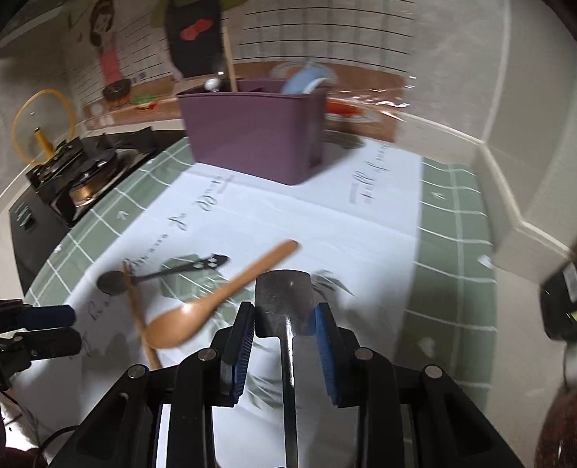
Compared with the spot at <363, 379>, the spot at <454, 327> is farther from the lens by 7.6 cm.
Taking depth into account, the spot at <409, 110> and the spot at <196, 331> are 39.6 cm apart.
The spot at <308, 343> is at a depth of 15.1 cm.
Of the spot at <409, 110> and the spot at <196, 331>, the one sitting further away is the spot at <409, 110>.
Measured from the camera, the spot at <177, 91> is 44.7 cm away.
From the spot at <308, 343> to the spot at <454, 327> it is 11.6 cm.
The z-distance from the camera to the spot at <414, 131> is 31.1 cm.
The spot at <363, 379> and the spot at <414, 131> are 36.5 cm apart.
